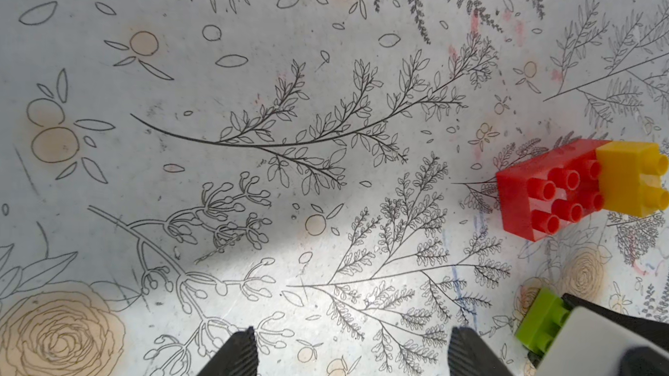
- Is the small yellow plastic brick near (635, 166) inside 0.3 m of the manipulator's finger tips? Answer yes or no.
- yes
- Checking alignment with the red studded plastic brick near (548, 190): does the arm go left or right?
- right
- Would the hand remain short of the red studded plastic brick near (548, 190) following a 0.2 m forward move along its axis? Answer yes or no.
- no
